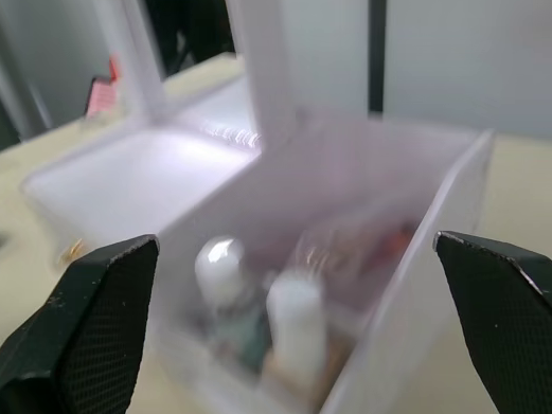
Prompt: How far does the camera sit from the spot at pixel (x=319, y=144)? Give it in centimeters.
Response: 31.7cm

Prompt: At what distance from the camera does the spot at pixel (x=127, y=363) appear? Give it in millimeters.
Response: 77mm

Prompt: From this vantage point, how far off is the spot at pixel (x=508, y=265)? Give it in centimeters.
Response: 7.6cm

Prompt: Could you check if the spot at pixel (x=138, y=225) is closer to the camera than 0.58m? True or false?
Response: true

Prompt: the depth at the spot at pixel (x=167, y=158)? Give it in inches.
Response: 12.4in

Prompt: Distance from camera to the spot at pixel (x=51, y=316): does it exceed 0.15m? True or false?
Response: false

